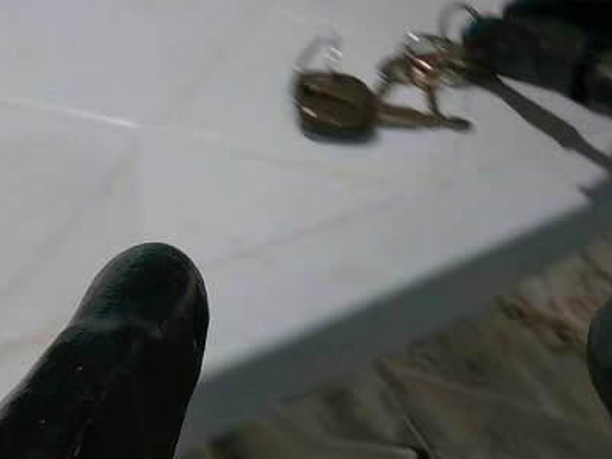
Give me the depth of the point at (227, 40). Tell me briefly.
Depth: 11.3 in.
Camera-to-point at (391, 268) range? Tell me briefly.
Maybe 7.8 in.
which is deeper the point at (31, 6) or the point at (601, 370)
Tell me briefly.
Farther: the point at (31, 6)
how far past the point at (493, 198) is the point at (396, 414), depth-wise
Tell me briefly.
Around 28.4 in, I think.
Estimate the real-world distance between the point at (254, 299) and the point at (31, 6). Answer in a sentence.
The distance is about 7.2 in.
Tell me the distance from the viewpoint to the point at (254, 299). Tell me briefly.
7.2 in.
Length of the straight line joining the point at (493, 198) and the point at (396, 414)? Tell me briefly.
Estimated: 30.9 in.
